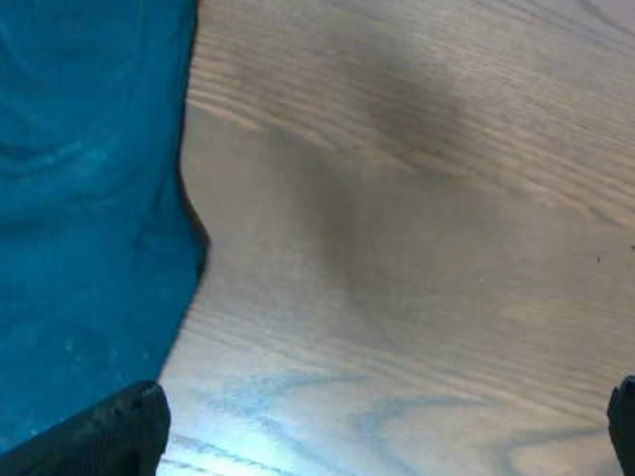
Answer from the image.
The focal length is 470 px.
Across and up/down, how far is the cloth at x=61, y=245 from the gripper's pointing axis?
Left 24.5 centimetres / down 8.7 centimetres.
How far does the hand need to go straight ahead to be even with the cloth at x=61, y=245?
23.9 centimetres.
